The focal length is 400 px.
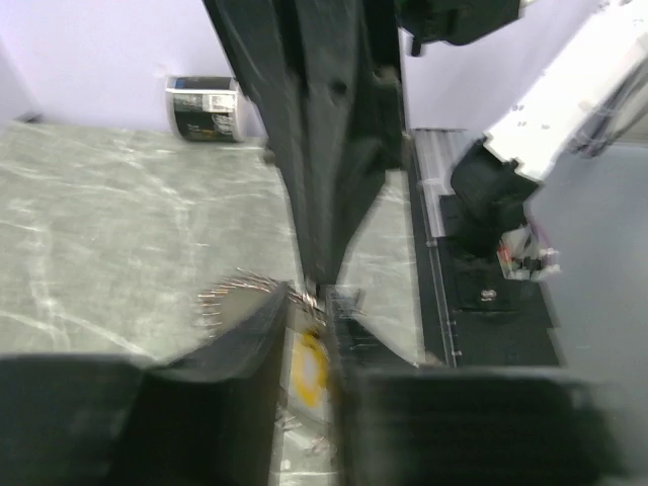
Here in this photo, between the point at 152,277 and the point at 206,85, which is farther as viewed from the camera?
the point at 206,85

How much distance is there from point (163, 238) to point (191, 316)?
13.8cm

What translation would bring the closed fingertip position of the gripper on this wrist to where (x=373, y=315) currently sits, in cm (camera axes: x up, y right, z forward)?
(-6.3, 6.4, 31.0)

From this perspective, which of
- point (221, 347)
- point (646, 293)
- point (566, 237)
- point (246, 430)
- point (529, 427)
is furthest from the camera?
point (566, 237)

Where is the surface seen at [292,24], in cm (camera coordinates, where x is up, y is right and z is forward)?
(8.1, -1.1, 14.4)

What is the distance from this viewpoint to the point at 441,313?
1.530 ft

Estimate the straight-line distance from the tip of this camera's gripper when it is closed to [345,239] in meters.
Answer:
0.03

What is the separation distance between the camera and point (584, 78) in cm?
35.8

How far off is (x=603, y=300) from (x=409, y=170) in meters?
0.32

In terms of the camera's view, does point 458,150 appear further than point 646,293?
Yes

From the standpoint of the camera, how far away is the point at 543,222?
0.57 meters

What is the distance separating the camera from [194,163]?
2.112ft

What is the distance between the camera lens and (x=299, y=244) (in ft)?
0.51

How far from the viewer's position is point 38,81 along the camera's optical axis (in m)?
0.70

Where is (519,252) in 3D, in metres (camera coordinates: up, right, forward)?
(-0.009, 0.257, 0.513)

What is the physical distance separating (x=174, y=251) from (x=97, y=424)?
516mm

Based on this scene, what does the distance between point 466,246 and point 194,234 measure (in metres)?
0.36

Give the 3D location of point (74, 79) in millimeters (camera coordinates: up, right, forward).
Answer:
(295, -441, 697)

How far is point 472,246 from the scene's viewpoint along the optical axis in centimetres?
49.8

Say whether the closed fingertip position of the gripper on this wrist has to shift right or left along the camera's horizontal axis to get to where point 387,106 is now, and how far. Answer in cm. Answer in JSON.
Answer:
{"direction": "right", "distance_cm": 3.5}

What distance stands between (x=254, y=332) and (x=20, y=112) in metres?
0.86

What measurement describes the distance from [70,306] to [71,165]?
0.29 meters

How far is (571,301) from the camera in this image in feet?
1.56

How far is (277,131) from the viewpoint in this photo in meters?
0.15

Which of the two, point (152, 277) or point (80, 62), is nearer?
point (152, 277)

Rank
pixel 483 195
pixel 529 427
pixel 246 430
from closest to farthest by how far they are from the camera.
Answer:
pixel 529 427, pixel 246 430, pixel 483 195

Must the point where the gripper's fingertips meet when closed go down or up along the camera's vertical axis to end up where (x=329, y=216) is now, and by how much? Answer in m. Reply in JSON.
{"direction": "up", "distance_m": 0.029}
